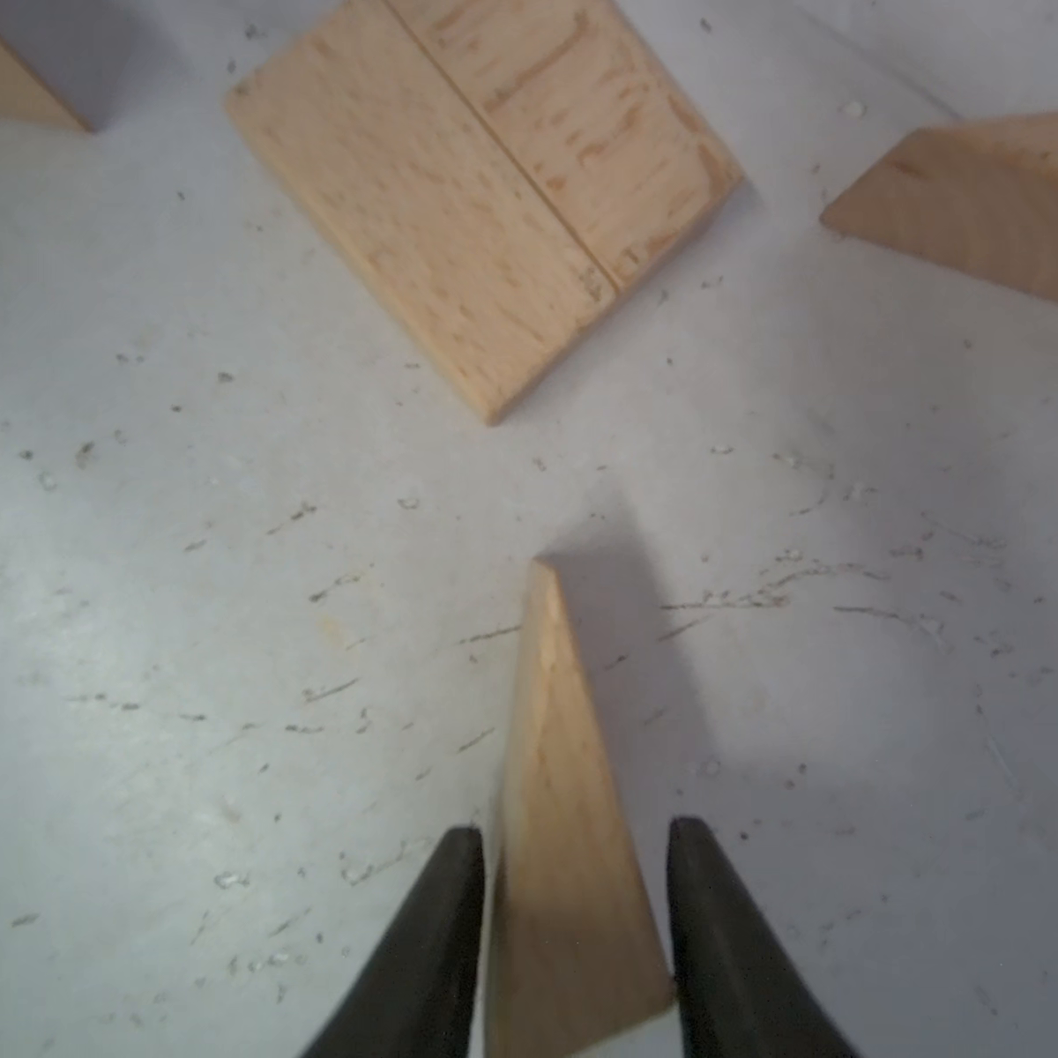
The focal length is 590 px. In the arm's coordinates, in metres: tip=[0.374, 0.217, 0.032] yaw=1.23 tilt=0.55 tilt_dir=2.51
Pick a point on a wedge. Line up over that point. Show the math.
Wedge: pixel (553, 716)
Going straight down, the gripper lands at: (576, 858)
Gap right in the picture ≈ -0.005 m
Gap up in the picture ≈ 0.024 m
Picture right, in the arm's axes = (cos(yaw), sin(yaw)) = (cos(1.23), sin(1.23)) = (0.334, 0.942)
Picture up, in the arm's axes = (-sin(yaw), cos(yaw)) = (-0.942, 0.334)
Move = gap right * picture right + gap up * picture up = -0.005 * (0.334, 0.942) + 0.024 * (-0.942, 0.334) = (-0.024, 0.003) m
Target = tip + move = (0.374, 0.217) + (-0.024, 0.003) = (0.350, 0.220) m
Length of the move = sqrt((-0.024)^2 + 0.003^2) = 0.024 m
Lined up before the move (within 0.02 m)? 0.024 >= 0.02, so no
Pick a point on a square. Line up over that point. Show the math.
Square: pixel (478, 182)
Going straight down, the gripper lands at: (576, 858)
Gap right in the picture ≈ -0.017 m
Gap up in the picture ≈ 0.101 m
Picture right, in the arm's axes = (cos(yaw), sin(yaw)) = (cos(1.23), sin(1.23)) = (0.334, 0.942)
Picture up, in the arm's axes = (-sin(yaw), cos(yaw)) = (-0.942, 0.334)
Move = gap right * picture right + gap up * picture up = -0.017 * (0.334, 0.942) + 0.101 * (-0.942, 0.334) = (-0.101, 0.018) m
Target = tip + move = (0.374, 0.217) + (-0.101, 0.018) = (0.273, 0.235) m
Length of the move = sqrt((-0.101)^2 + 0.018^2) = 0.103 m
Lined up before the move (within 0.02 m)? 0.103 >= 0.02, so no
